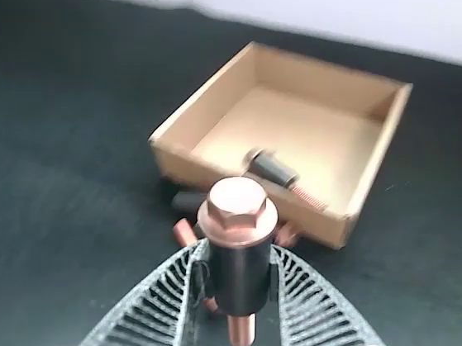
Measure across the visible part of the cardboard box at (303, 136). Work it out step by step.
Real size ~ 16.7 cm
Edge pixels: (195, 91), (379, 168)
Size in the image = sqrt((379 - 195)**2 + (168 - 91)**2) = 199 px
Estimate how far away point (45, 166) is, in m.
0.326
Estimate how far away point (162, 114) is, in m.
0.375
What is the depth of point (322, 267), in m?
0.259
